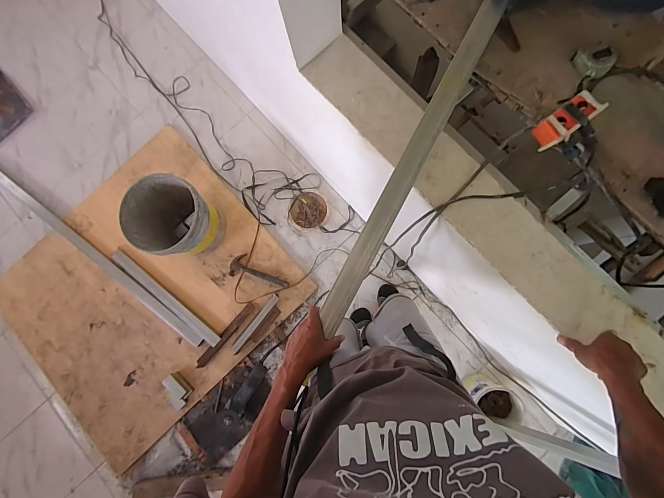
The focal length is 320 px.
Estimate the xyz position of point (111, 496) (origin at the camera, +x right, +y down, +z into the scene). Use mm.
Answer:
(-964, 1081, 1385)

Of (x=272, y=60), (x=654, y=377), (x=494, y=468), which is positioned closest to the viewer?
(x=494, y=468)

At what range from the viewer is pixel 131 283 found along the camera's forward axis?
1458 mm

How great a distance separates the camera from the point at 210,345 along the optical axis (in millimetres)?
1376

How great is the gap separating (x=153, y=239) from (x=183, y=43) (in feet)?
3.232

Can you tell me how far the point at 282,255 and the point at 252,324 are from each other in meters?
0.330

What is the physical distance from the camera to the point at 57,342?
145.4 cm

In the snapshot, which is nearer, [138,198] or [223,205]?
[138,198]

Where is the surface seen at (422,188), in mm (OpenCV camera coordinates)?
(200, -132, 696)

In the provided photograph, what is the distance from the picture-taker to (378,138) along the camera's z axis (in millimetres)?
716

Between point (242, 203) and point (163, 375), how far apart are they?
0.833m

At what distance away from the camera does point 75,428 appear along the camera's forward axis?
1.421 metres

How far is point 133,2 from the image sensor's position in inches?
64.28

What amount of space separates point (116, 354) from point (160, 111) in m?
1.154

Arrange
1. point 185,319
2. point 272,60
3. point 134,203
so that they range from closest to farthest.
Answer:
1. point 272,60
2. point 134,203
3. point 185,319

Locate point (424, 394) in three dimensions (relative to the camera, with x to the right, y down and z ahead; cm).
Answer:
(11.9, 18.8, 40.8)

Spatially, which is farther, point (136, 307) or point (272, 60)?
point (136, 307)

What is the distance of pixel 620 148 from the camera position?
2.189ft

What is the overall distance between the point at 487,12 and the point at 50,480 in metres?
2.317

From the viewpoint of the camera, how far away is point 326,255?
1429 millimetres

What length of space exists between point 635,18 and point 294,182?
1162mm

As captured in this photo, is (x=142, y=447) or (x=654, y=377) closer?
(x=654, y=377)

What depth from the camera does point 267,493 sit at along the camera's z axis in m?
0.423
